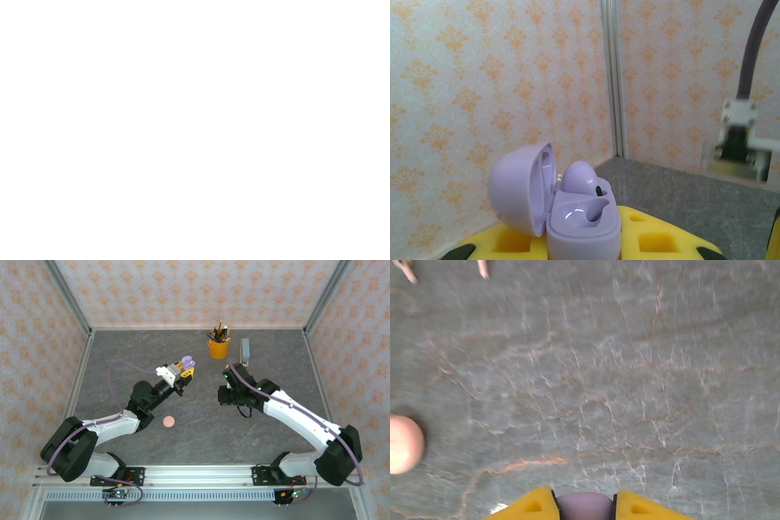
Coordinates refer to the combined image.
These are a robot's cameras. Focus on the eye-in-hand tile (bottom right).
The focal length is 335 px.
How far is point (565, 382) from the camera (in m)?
0.258
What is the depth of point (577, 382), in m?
0.255
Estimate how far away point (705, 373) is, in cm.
22.9
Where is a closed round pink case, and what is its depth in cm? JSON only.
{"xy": [396, 444], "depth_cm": 27.6}
